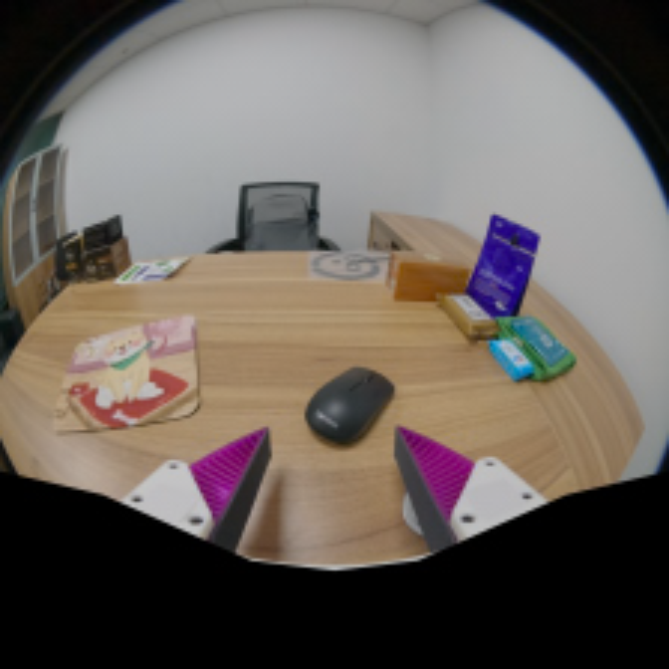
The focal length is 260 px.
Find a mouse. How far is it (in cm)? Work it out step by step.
Location: (347, 404)
Opposite edges: (327, 383), (370, 425)
Size in pixels = √((370 - 327)² + (425 - 383)²) = 60 px
True size ≈ 5.8 cm
Depth = focal length × true size / size in pixels = 260 × 5.8 / 60 = 25.1 cm
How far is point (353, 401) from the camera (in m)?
0.240
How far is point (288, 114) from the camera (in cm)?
119.6
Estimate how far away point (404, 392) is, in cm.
29.3
